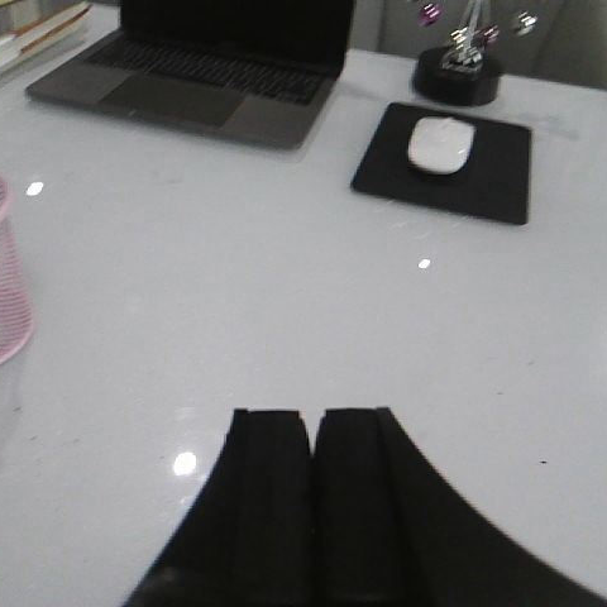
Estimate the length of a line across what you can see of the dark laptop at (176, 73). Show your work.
Real size ≈ 33.5 cm
Opposite edges: (48, 73), (339, 73)
Size in pixels = 339 − 48 = 291 px
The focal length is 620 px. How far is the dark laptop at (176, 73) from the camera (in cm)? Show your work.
Depth = focal length × real size ÷ size in pixels = 620 × 33.5 ÷ 291 = 71.4 cm
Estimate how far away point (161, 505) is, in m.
0.33
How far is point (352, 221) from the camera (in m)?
0.54
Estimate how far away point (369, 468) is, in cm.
9.9
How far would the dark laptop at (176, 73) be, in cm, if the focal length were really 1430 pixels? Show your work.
Depth = focal length × real size ÷ size in pixels = 1430 × 33.5 ÷ 291 = 164.6 cm
